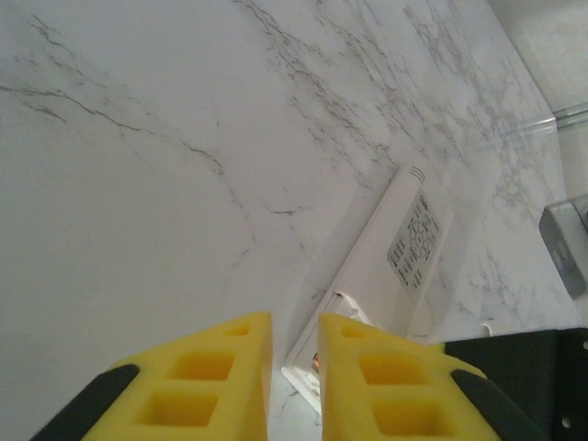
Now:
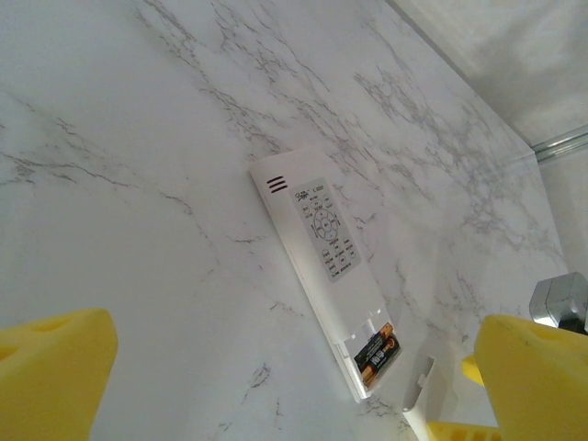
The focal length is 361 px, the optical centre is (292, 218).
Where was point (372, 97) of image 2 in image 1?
[421, 39]
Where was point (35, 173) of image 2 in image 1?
[1, 102]
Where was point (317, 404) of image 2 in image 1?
hidden
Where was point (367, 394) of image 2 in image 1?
hidden
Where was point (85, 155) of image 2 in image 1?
[78, 80]
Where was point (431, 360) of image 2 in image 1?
hidden
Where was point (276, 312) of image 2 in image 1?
[317, 302]
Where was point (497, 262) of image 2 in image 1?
[520, 237]
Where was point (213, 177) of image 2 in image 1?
[249, 125]
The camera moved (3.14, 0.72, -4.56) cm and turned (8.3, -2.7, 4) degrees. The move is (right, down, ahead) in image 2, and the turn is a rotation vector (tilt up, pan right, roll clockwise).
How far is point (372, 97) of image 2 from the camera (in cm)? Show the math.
Match in image 1: (421, 39)
Lens distortion: small
Corrected for the turn = (421, 39) rotated by (-8.3, 2.7, -4) degrees = (422, 89)
Disparity in x = 422 − 372 = 50 px
Pixels from centre = 422 − 292 = 130 px
Depth = (focal length × move right − pixels from centre × move ahead) ÷ disparity = (361 × 3.14 − 130 × (-4.56)) ÷ 50 = (1133.54 − (-592.8)) ÷ 50 = 1726.34 ÷ 50 = 34.5 cm
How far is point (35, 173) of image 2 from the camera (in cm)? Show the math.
Match in image 1: (1, 102)
Lens distortion: small
Corrected for the turn = (1, 102) rotated by (-8.3, 2.7, -4) degrees = (31, 179)
Disparity in y = 179 − 173 = 6 px, too small to triangulate
Depth by eye ≈ 14.5 cm
